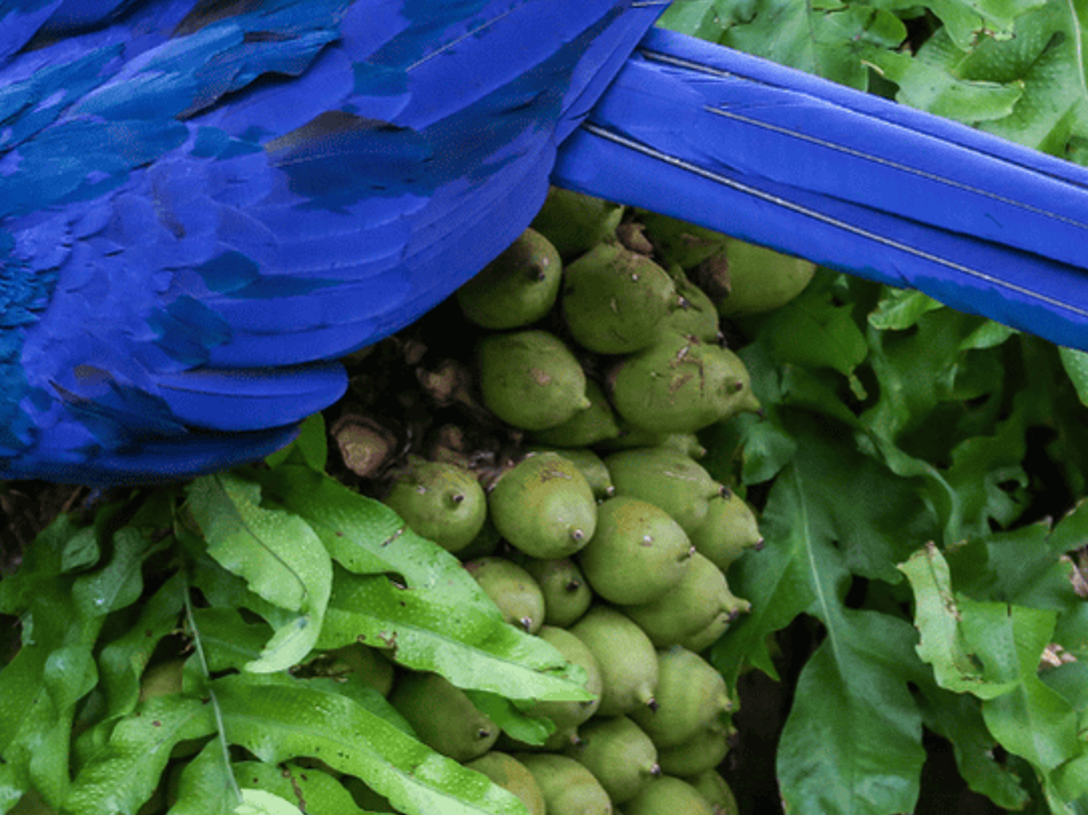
How wide is the green palm fruit @ 679,386, so I know how far to open the claw?
A) 4.1cm B) 8.8cm
A
How long would the green palm fruit @ 679,386 be if I held it up to a ruler?
A) 3.1cm B) 5.7cm
B
